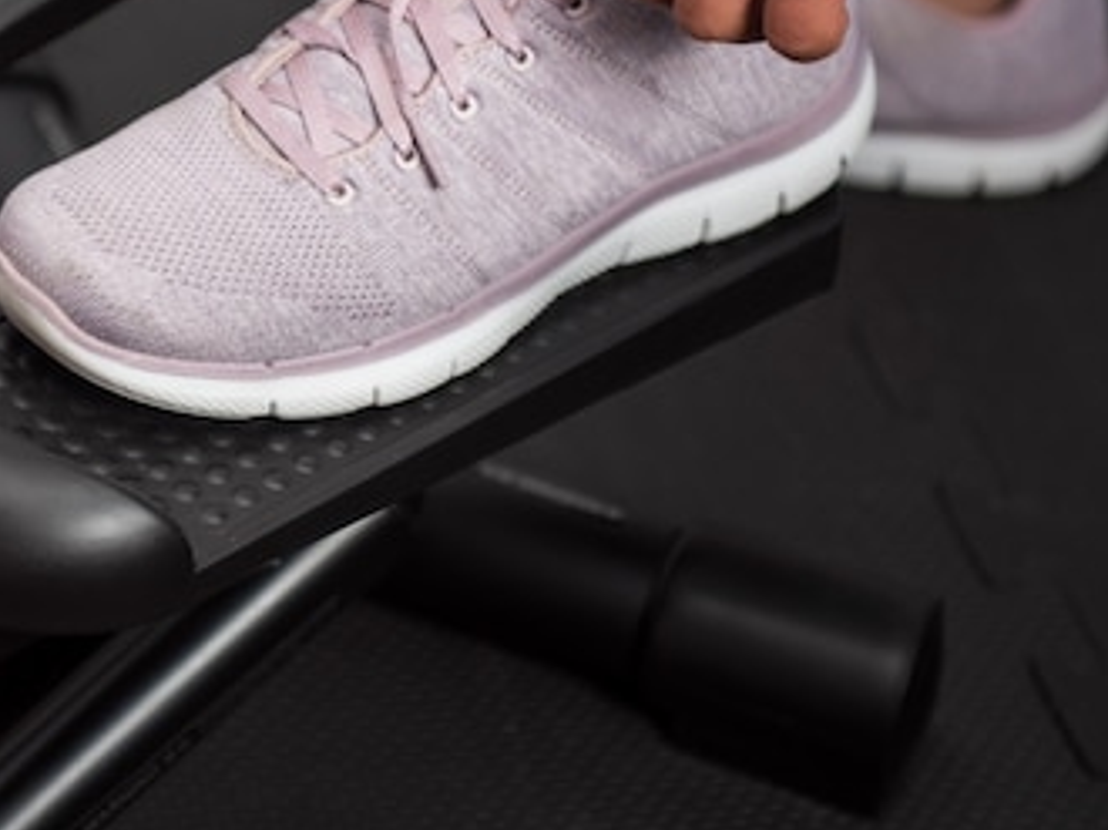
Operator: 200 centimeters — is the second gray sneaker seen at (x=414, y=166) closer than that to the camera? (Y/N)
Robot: Y.
